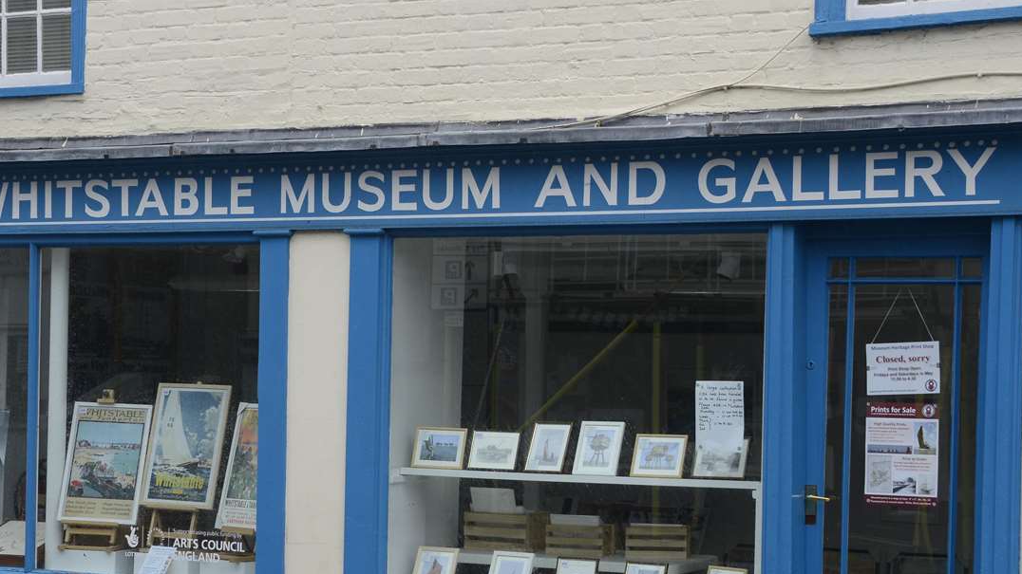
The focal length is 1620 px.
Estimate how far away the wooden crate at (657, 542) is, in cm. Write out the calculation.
Opposite edges: (623, 542), (690, 543)
True size ≈ 36.8 cm
Apparent size = √((690 - 623)² + (543 - 542)²) = 67 px
Distance = focal length × true size / apparent size = 1620 × 36.8 / 67 = 889.8 cm
